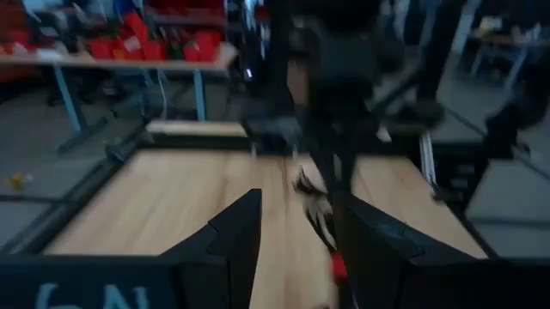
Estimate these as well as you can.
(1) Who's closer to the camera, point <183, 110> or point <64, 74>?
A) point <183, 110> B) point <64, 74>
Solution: B) point <64, 74>
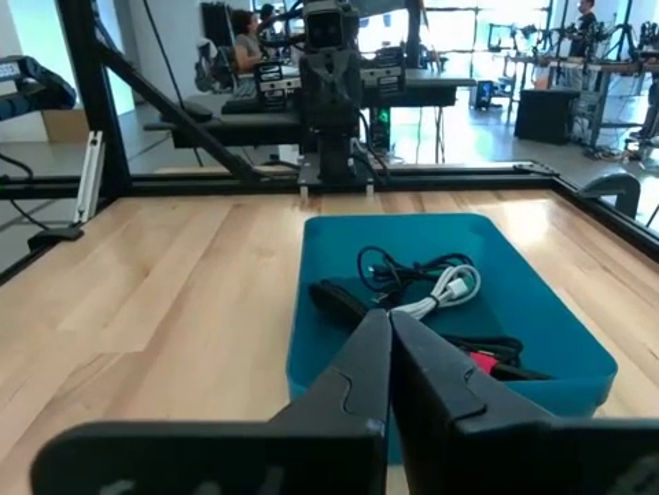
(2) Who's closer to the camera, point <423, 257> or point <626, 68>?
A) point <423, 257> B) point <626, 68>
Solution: A) point <423, 257>
